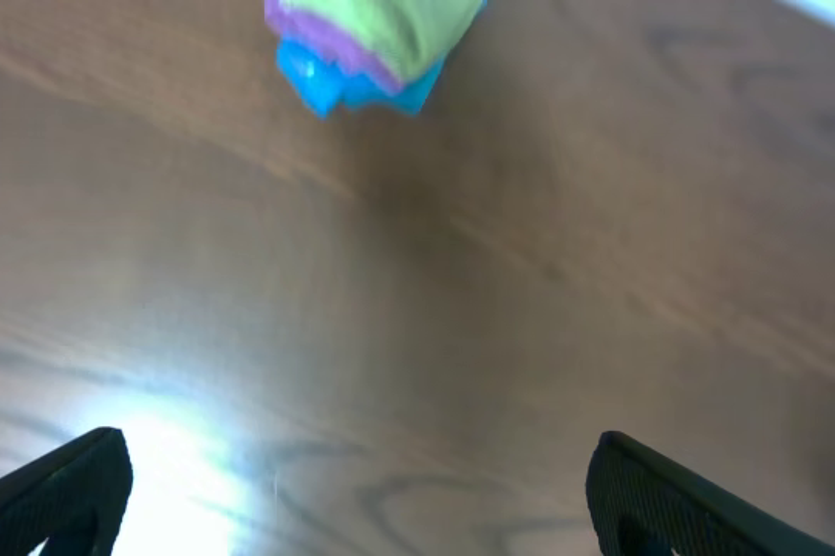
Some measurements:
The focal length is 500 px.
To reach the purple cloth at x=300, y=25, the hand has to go left.
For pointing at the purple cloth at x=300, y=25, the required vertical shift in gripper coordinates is up.
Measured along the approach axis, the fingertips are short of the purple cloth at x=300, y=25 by 295 millimetres.
